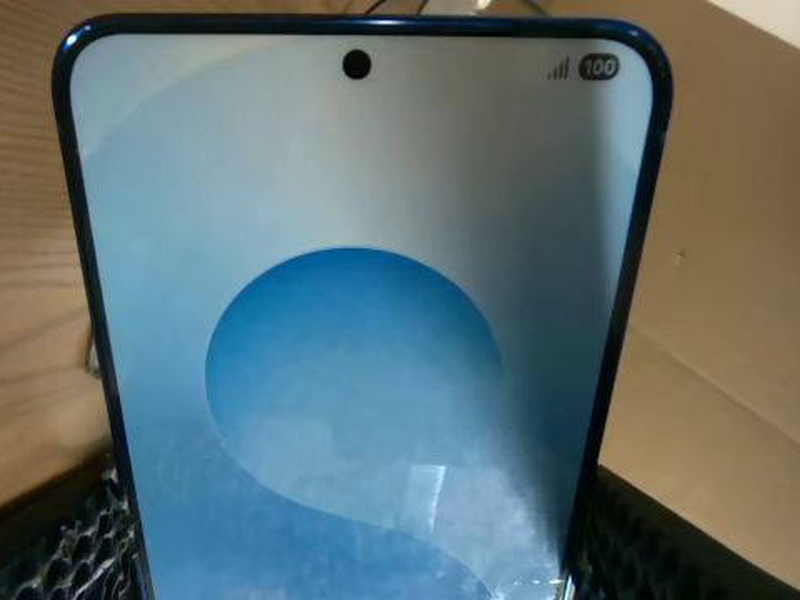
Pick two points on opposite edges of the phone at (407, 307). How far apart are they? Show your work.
True size ≈ 7.6 cm
Edges: (90, 307), (627, 307)
Size in the image = 627 − 90 = 537 px
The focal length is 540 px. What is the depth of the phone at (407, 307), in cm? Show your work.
Distance = focal length × true size ÷ size in the image = 540 × 7.6 ÷ 537 = 7.6 cm
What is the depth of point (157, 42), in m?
0.065
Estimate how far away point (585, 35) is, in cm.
6.3
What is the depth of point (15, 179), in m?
0.211
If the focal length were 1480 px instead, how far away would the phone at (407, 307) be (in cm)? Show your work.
Distance = focal length × true size ÷ size in the image = 1480 × 7.6 ÷ 537 = 20.9 cm
